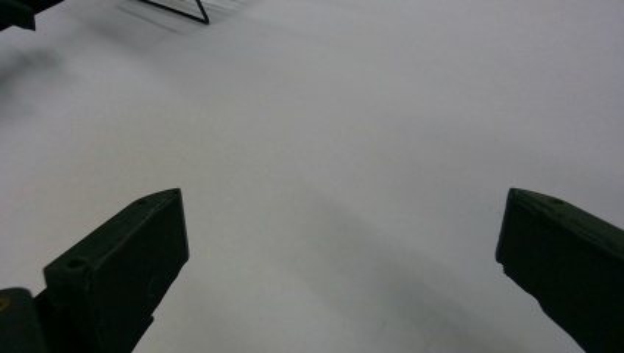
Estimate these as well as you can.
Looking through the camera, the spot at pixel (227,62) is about 0.291 m away.
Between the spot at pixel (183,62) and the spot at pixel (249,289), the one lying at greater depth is the spot at pixel (183,62).
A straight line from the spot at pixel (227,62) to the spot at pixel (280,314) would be 0.228 m long.
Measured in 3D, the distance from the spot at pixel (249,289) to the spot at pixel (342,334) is 0.051 m.
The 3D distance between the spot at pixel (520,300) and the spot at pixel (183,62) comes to 0.317 m.
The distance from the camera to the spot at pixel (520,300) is 0.138 m.
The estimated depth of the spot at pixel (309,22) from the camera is 0.305 m.
